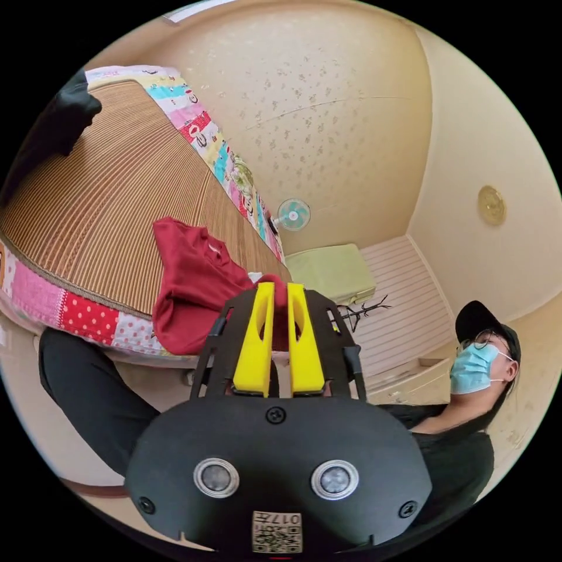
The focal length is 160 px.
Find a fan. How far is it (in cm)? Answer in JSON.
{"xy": [293, 215], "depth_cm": 178.0}
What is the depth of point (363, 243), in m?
2.981
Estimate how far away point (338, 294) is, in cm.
246.3
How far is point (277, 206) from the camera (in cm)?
193.0
